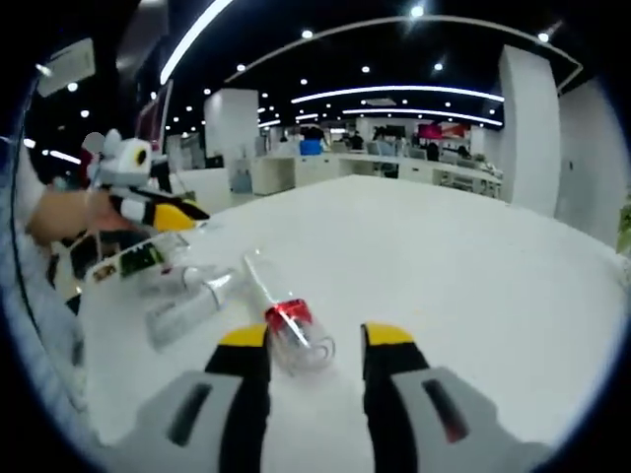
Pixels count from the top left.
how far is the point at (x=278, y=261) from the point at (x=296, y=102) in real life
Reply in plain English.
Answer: Straight-line distance, the point at (x=296, y=102) to the point at (x=278, y=261): 6.049 meters.
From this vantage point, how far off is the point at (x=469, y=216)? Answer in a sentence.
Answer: The point at (x=469, y=216) appears at a camera distance of 0.448 meters.
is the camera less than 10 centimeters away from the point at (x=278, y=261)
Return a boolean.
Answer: false
